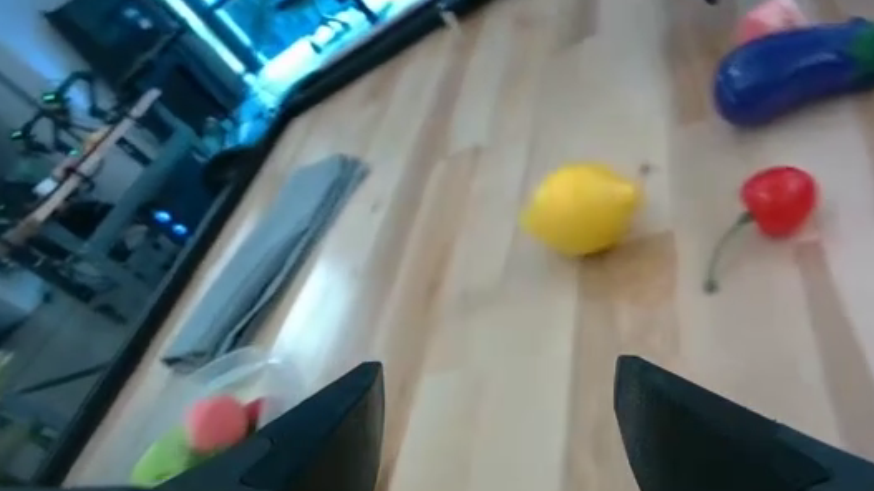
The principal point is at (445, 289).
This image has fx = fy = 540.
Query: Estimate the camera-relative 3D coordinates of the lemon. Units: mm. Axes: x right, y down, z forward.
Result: (63, -37, 250)
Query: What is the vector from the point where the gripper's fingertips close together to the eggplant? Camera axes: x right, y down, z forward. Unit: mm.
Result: (150, -114, 122)
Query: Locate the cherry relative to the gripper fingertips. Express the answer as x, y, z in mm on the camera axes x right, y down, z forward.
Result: (118, -55, 98)
